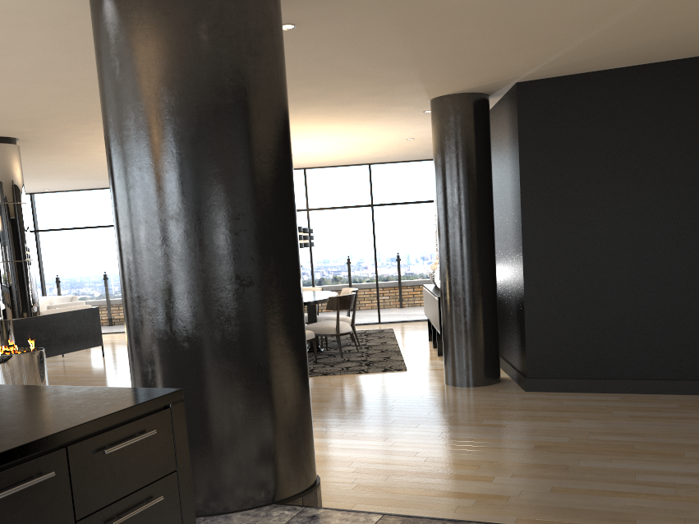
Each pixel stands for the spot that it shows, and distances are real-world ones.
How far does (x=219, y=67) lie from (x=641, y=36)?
323 centimetres

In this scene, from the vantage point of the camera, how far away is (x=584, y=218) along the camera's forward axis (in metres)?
6.26

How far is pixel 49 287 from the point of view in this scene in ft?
45.8

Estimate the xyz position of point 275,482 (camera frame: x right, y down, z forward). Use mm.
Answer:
(-363, 1077, 3468)

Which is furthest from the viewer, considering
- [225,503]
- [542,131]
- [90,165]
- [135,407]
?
[90,165]

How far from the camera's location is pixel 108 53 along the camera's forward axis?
3.34 meters

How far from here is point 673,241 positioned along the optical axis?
5.99 metres

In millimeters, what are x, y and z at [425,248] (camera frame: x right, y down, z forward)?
(1310, -225, 12491)

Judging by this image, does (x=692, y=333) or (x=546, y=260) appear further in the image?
(x=546, y=260)

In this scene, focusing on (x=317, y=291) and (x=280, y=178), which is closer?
(x=280, y=178)

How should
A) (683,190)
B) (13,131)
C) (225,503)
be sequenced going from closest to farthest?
(225,503), (683,190), (13,131)

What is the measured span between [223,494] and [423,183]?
9593 millimetres

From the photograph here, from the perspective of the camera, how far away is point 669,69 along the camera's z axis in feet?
19.5

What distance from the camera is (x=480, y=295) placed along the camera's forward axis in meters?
6.84

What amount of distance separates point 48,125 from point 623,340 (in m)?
5.64

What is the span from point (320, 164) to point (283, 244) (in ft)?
28.7

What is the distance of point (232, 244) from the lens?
11.1 feet

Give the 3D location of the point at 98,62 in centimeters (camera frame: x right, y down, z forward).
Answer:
(-113, -89, 340)

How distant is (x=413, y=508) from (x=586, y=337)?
3079 millimetres

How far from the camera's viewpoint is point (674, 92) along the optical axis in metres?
5.94

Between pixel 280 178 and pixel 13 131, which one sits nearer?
pixel 280 178

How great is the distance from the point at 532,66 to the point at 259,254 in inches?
135

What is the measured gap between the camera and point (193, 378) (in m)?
3.34
